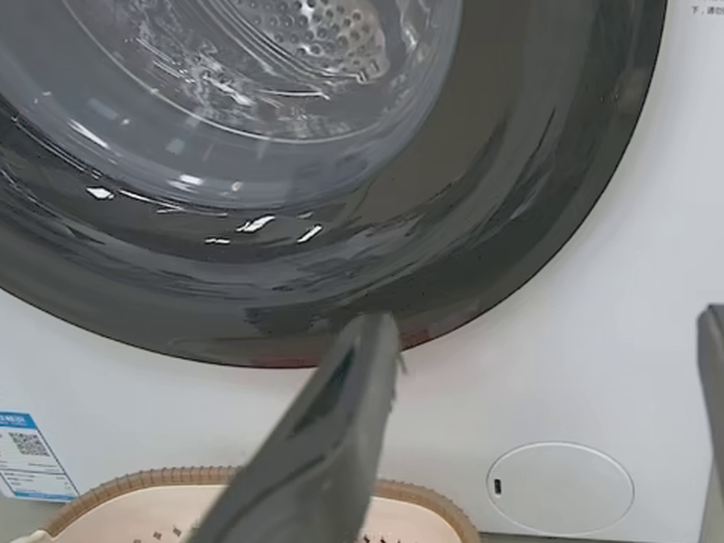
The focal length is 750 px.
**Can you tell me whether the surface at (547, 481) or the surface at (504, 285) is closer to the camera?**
The surface at (504, 285).

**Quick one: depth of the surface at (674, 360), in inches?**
17.5 in.

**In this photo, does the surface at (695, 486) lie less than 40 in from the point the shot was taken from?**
Yes.

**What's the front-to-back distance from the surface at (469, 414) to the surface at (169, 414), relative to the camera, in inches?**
3.5 in.

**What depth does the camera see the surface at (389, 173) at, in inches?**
16.4 in.

